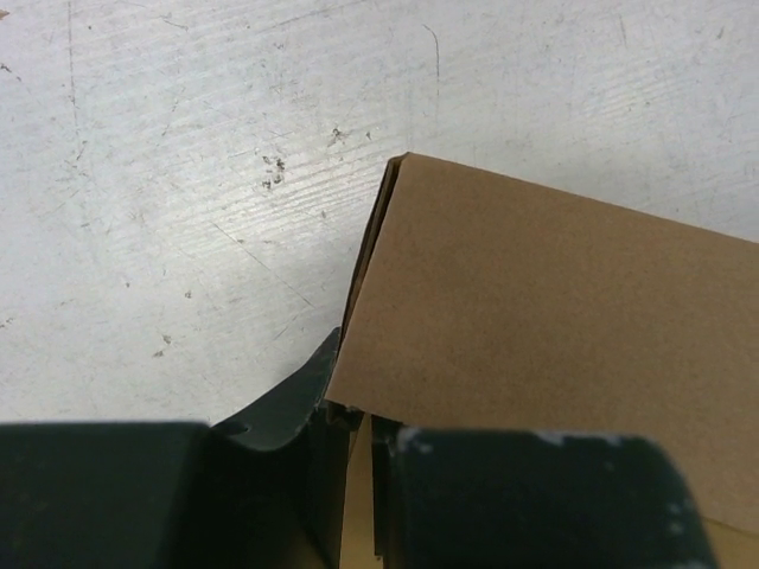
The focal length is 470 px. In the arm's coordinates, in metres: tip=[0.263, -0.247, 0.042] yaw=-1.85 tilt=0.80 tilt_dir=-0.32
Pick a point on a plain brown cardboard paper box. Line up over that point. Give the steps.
Plain brown cardboard paper box: pixel (515, 305)
Where the gripper would land: (362, 327)
Gap right in the image ≈ 0.027 m
Gap up in the image ≈ 0.021 m
Image right, in the arm's axes = (cos(yaw), sin(yaw)) = (cos(-1.85), sin(-1.85)) = (-0.276, -0.961)
Image up, in the arm's axes = (-sin(yaw), cos(yaw)) = (0.961, -0.276)
Move = gap right * image right + gap up * image up = 0.027 * (-0.276, -0.961) + 0.021 * (0.961, -0.276) = (0.013, -0.032) m
Goal = tip + move = (0.263, -0.247) + (0.013, -0.032) = (0.276, -0.279) m
Distance to move = sqrt(0.013^2 + (-0.032)^2) = 0.035 m
Lined up before the move (within 0.02 m)? 0.035 >= 0.02, so no
